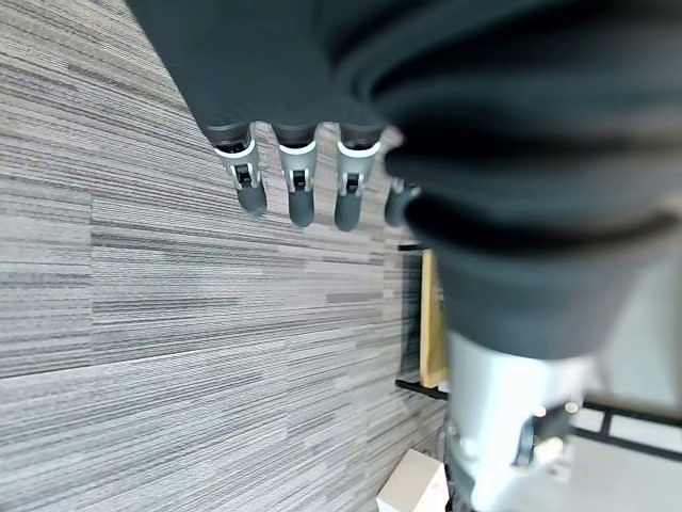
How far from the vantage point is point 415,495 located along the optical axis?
1139mm

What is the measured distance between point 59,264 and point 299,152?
542 millimetres

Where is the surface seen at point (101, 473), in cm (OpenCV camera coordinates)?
(-40.6, 32.5, 54.7)

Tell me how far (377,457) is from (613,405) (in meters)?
0.777

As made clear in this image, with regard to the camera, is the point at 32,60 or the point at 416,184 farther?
the point at 32,60

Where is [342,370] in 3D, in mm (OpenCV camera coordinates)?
(-15, 288, 1012)

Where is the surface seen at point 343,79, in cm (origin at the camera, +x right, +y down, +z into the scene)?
(-0.1, -3.7, 6.3)

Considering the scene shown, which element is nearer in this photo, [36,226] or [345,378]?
[36,226]

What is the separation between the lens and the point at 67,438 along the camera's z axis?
510mm

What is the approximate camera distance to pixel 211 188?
0.667 metres

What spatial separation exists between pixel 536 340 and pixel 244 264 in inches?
28.38

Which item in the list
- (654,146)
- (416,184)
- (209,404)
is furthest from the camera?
(209,404)

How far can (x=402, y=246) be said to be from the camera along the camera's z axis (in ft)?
3.980

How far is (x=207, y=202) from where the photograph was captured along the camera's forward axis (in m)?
0.663

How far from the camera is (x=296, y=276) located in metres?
0.858

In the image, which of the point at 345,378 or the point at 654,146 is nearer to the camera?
the point at 654,146

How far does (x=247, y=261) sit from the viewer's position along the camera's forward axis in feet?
2.441

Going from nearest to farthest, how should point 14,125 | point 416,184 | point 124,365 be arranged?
point 416,184
point 14,125
point 124,365

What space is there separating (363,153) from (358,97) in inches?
1.88

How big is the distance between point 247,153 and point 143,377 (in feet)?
2.000

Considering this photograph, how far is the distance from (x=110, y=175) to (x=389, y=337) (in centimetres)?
94.6

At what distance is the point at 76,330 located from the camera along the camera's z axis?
1.682 feet

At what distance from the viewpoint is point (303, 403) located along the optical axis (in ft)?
2.939
